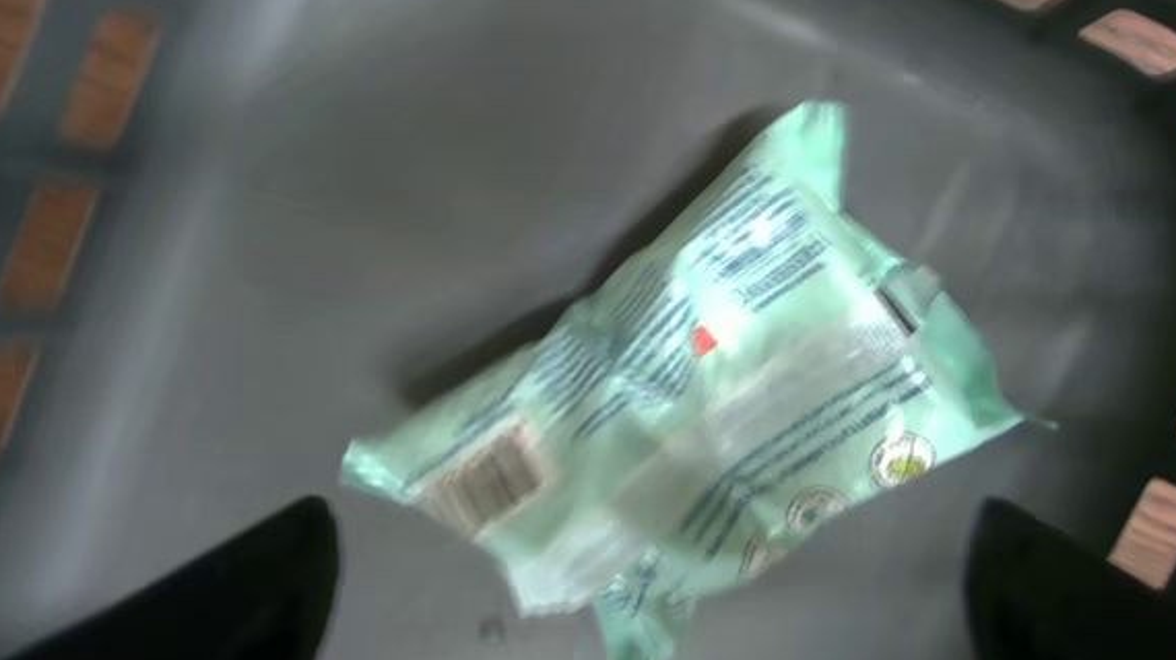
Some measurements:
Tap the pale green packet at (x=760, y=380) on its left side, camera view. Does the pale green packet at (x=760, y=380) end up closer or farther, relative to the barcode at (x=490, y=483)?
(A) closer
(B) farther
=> (B)
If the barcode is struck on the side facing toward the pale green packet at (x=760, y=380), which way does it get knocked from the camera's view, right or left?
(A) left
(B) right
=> (A)
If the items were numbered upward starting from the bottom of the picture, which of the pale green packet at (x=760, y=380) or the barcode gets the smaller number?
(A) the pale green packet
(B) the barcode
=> (B)
